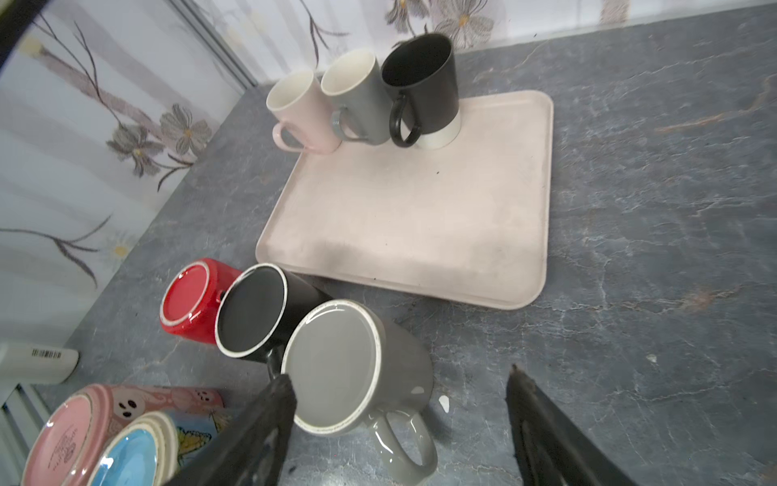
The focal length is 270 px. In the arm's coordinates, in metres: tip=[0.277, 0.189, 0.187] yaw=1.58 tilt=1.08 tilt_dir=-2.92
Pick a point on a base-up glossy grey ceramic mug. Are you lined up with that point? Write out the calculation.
Base-up glossy grey ceramic mug: pixel (333, 367)
Where the gripper would land, going straight down: (473, 413)
Error right in the image ≈ -0.070 m
Error up in the image ≈ 0.021 m
Image right, in the arm's axes = (cos(yaw), sin(yaw)) = (cos(1.58), sin(1.58)) = (-0.009, 1.000)
Image up, in the arm's axes = (-sin(yaw), cos(yaw)) = (-1.000, -0.009)
Move = error right · image right + error up · image up = -0.070 · (-0.009, 1.000) + 0.021 · (-1.000, -0.009) = (-0.020, -0.070) m
New position = tip + move = (0.277, 0.189) + (-0.020, -0.070) = (0.257, 0.119) m
Distance to move = √((-0.020)² + (-0.070)²) = 0.073 m
Lined up (within 0.02 m)? 0.073 ≥ 0.02, so no
